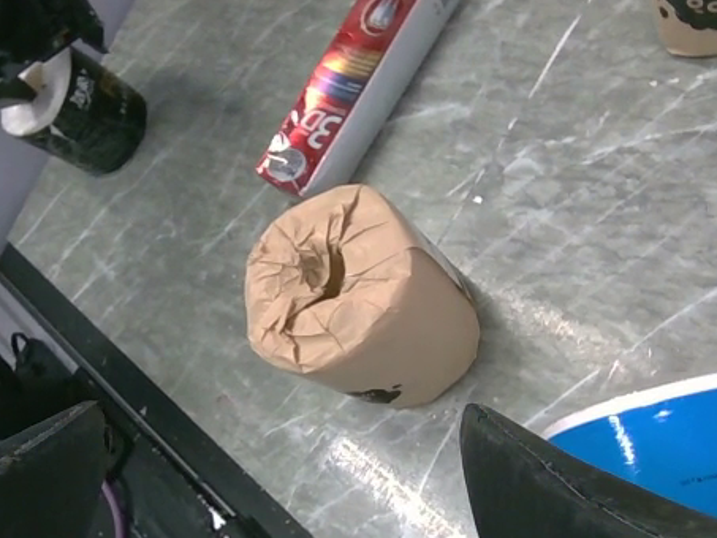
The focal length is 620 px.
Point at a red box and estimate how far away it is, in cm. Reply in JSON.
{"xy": [363, 68], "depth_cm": 44.9}
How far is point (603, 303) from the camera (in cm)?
36.1
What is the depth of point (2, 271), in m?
0.743
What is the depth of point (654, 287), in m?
0.348
